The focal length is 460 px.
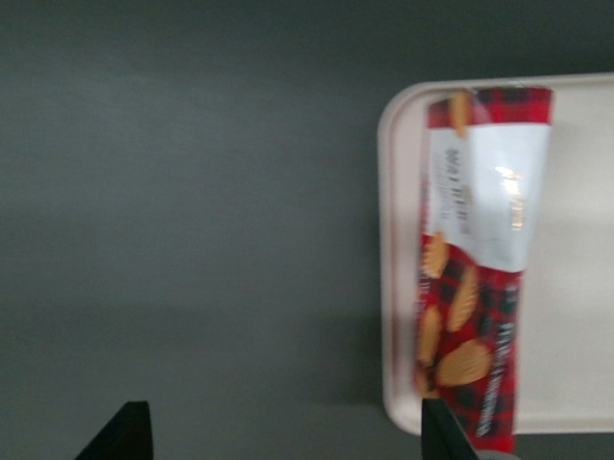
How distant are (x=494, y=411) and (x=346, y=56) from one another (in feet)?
0.798

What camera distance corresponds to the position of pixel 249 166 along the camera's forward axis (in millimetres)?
338

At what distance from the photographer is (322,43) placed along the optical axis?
0.321m

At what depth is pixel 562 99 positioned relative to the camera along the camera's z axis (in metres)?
0.314

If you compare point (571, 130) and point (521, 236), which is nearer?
point (521, 236)

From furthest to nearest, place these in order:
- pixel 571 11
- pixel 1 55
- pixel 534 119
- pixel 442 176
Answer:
pixel 1 55 → pixel 571 11 → pixel 442 176 → pixel 534 119

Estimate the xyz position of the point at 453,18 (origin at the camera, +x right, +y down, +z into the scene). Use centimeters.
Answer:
(9.8, -14.1, 31.3)

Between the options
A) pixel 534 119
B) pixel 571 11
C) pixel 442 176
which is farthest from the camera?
pixel 571 11

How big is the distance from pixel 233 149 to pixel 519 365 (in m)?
0.270

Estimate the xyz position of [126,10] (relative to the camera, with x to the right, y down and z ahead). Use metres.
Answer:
(-0.123, -0.150, 0.327)

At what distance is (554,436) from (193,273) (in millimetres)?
314

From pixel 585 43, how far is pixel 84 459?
35.9cm

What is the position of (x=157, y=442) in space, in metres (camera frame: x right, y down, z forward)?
(-0.126, 0.180, 0.381)

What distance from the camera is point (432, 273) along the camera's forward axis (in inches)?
10.74

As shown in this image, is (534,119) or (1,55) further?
(1,55)

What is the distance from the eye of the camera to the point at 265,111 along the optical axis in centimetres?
33.1

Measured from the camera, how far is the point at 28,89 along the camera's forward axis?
1.117ft

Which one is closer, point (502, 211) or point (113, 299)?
point (502, 211)

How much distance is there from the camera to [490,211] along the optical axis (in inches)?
8.37

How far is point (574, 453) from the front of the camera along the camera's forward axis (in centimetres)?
35.6

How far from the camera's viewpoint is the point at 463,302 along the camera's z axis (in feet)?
0.801

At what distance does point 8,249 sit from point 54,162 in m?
0.080

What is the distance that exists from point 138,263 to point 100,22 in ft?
0.565
